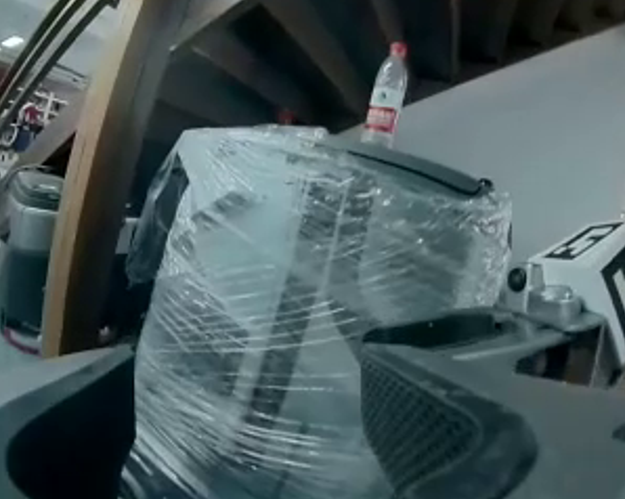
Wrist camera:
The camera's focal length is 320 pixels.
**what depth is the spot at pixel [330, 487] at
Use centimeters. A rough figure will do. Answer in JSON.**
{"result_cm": 52}

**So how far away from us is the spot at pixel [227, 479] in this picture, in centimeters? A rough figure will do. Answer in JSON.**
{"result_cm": 56}

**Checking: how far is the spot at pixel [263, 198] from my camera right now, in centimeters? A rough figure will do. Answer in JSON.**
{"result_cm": 51}

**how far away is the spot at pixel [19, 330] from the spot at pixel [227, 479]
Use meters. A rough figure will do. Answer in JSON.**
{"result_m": 1.09}

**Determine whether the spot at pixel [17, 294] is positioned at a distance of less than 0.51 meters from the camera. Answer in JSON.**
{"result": false}

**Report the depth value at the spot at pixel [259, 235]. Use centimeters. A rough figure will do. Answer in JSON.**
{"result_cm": 52}

